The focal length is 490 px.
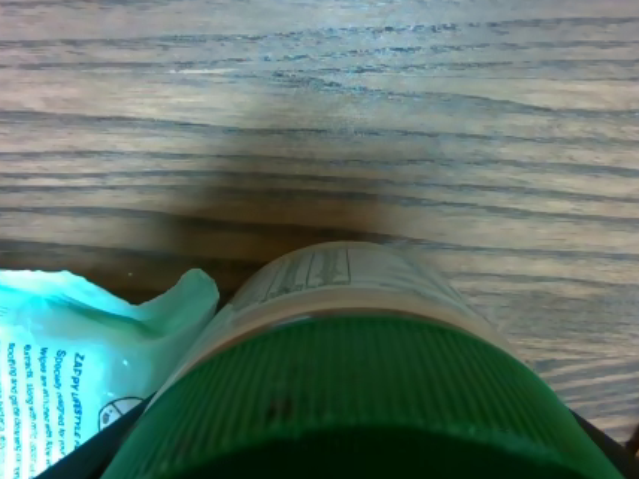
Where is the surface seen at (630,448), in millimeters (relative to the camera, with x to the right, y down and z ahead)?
(86, 58, 126)

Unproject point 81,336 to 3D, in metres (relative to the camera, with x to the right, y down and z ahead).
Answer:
(-0.046, 0.019, 0.097)

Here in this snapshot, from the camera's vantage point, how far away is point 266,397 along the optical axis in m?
0.055

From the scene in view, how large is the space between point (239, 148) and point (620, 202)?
0.315 feet

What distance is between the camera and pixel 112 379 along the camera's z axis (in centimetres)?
9.7

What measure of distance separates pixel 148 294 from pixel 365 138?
0.065 m

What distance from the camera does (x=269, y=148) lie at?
0.117 m

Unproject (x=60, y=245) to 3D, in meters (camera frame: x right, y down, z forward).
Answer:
(-0.061, 0.001, 0.121)

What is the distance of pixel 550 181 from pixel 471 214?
2.2cm

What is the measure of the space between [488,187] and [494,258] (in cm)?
1.8

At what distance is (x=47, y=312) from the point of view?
99 mm

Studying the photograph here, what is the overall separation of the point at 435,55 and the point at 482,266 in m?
0.053

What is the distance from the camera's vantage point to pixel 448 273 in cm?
12.0

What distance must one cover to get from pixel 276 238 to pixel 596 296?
84mm

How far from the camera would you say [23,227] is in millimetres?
120

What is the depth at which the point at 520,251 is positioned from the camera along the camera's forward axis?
0.119 metres

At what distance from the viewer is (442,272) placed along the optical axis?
12.0 centimetres

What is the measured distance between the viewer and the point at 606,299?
0.395 ft
